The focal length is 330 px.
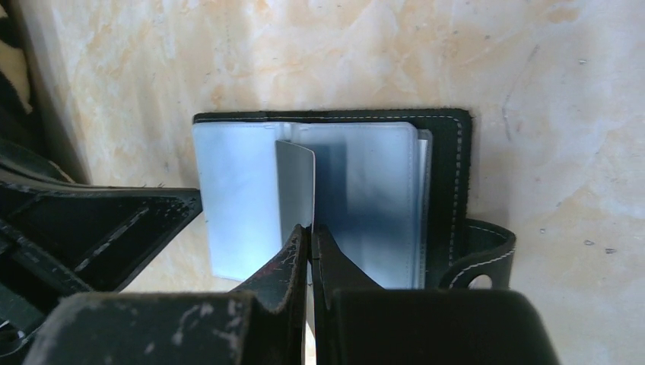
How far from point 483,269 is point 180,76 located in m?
0.20

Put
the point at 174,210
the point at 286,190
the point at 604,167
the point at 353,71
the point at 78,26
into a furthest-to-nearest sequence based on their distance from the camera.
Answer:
the point at 78,26
the point at 174,210
the point at 286,190
the point at 353,71
the point at 604,167

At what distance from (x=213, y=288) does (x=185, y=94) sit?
0.14 meters

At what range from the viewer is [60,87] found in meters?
0.34

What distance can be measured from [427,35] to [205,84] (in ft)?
0.44

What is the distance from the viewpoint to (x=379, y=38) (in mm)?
131

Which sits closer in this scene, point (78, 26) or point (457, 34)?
point (457, 34)

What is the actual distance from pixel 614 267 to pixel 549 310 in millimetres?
26

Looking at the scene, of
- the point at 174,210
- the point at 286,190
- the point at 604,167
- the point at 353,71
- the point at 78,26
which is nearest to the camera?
the point at 604,167

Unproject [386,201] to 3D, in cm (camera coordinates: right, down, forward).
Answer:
(2.6, 0.7, 13.8)

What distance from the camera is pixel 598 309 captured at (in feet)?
0.35

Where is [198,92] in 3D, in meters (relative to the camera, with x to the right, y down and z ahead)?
(-0.078, -0.058, 0.205)

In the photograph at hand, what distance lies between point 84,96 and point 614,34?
14.85 inches

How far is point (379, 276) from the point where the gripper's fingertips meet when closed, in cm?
3.6

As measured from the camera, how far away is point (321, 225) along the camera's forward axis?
143 mm

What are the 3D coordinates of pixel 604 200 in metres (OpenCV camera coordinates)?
(0.087, 0.005, 0.100)

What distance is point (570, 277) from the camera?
0.361ft

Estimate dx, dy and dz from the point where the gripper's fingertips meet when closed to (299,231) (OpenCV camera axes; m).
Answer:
(-0.005, -0.002, -0.019)

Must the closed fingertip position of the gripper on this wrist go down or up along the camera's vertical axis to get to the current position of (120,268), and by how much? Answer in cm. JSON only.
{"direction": "down", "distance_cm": 2.6}

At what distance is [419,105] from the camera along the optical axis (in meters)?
0.13

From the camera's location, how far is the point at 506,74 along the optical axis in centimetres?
10.8

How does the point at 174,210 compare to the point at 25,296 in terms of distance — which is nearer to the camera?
the point at 25,296

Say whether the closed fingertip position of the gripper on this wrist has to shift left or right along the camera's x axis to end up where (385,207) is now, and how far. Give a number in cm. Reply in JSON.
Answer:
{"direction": "right", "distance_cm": 3.0}

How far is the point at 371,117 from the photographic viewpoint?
137 mm

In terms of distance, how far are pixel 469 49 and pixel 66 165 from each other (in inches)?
17.24

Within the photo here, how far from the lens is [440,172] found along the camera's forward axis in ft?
0.41
